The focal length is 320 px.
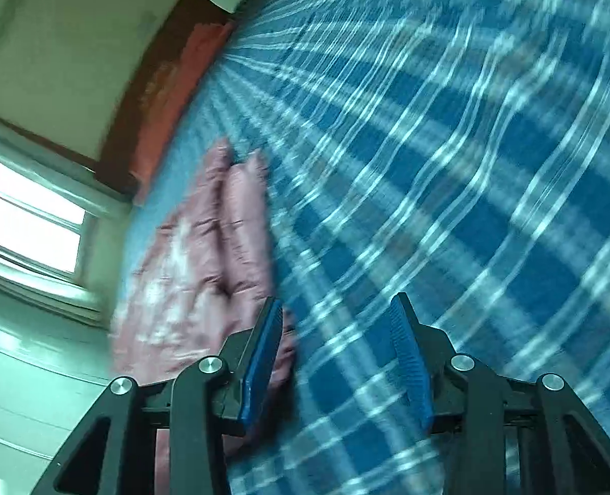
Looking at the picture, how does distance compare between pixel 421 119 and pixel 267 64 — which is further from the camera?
pixel 267 64

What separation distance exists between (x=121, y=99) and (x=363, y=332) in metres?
2.074

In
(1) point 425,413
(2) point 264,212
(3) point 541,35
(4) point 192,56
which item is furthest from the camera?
(4) point 192,56

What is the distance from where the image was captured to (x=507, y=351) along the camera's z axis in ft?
0.285

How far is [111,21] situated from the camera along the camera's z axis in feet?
4.267

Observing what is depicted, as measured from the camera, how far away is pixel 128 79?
61.20 inches

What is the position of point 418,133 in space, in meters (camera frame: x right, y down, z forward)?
(0.058, -0.058, 0.147)

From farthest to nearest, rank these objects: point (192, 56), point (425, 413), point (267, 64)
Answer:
point (192, 56)
point (267, 64)
point (425, 413)

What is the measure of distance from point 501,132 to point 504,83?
0.029 m

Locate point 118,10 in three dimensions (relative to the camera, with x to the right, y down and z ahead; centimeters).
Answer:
(-122.3, -141.2, 127.6)

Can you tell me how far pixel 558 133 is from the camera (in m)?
0.086

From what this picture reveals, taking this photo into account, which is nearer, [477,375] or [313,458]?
[477,375]

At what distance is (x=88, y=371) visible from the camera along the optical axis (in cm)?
198.7

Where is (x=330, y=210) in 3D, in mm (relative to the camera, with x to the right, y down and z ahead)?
(15, -22, 186)

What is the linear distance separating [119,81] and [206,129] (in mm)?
1578

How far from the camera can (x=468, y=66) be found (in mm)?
129

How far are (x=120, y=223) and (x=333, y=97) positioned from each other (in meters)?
2.248

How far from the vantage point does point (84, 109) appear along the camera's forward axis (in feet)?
5.099

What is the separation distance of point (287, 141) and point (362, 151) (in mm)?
105

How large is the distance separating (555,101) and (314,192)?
0.504 ft

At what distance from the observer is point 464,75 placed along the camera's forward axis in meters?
0.131

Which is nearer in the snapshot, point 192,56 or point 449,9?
point 449,9

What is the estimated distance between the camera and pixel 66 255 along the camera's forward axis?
2164 millimetres
